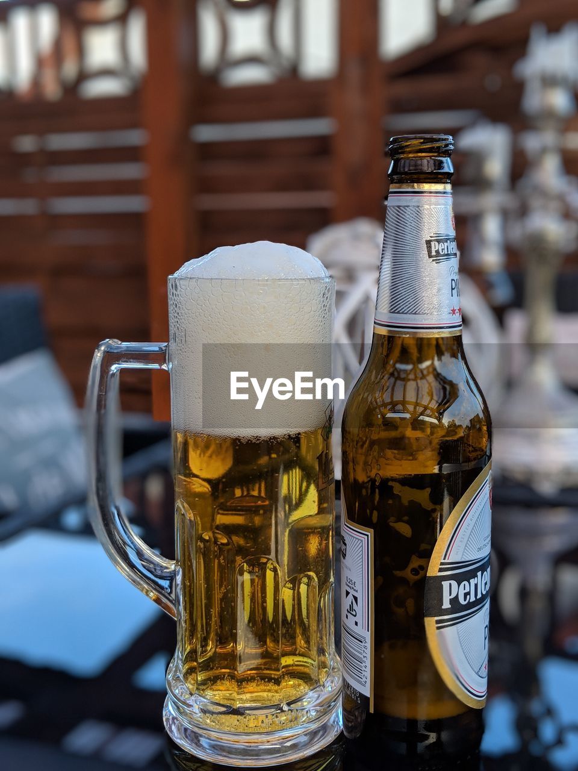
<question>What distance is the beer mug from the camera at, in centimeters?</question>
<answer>Approximately 47.4 cm</answer>
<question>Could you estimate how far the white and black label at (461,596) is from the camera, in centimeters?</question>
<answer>Approximately 47.2 cm</answer>
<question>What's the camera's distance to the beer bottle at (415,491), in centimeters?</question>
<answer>Approximately 47.8 cm</answer>
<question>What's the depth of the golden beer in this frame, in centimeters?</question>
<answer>Approximately 47.9 cm</answer>
